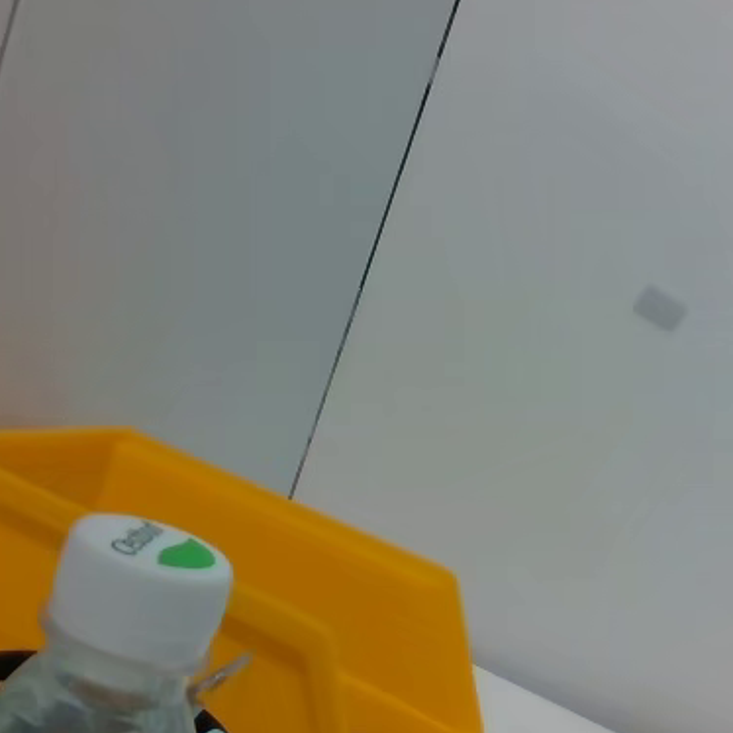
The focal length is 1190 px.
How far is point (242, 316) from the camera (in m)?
0.718
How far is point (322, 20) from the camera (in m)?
0.677
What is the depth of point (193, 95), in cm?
59.2
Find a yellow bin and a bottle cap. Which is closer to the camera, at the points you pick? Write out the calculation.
Yellow bin: at (347, 620), depth: about 53.3 cm
Bottle cap: at (144, 588), depth: about 21.0 cm
Comparison: 21.0 < 53.3
Closer: bottle cap
